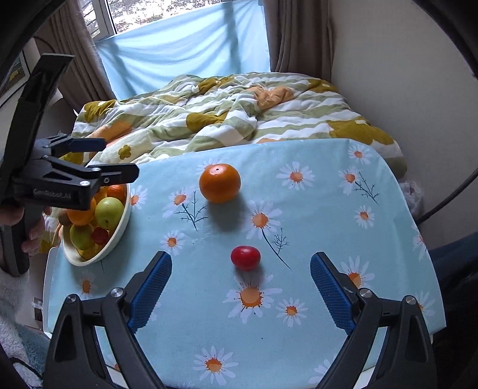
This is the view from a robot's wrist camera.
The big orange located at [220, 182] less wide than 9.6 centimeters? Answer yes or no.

yes

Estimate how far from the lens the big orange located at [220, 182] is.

approximately 24 centimeters

